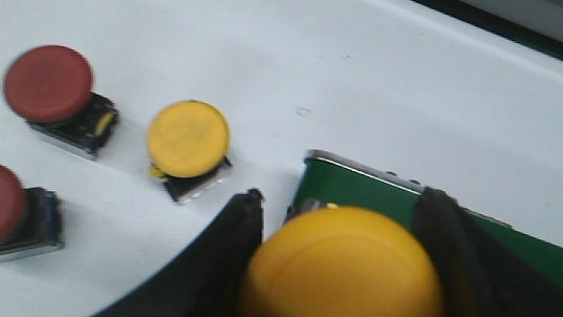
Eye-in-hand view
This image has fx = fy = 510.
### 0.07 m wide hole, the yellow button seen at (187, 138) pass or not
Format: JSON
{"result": true}

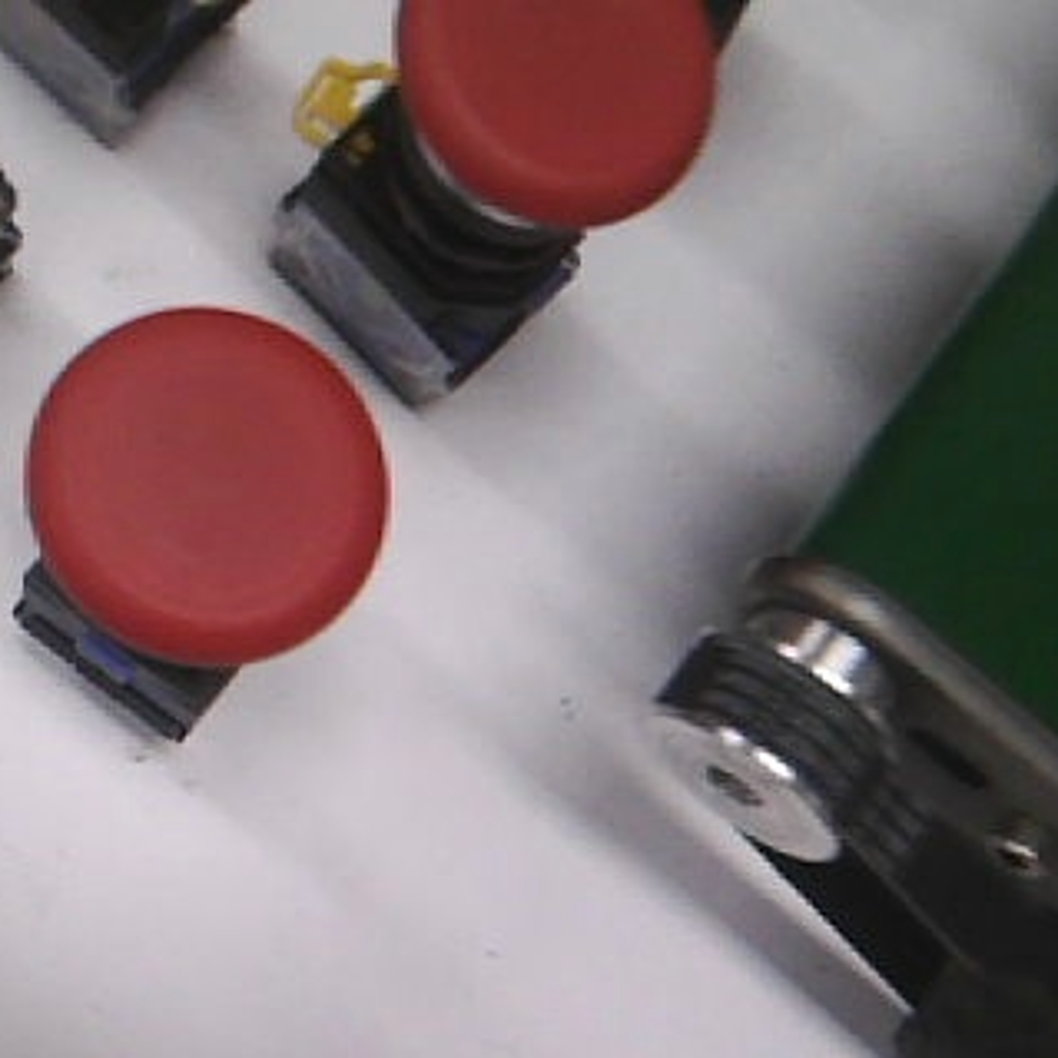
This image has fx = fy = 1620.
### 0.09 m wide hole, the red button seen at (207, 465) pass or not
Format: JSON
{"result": true}

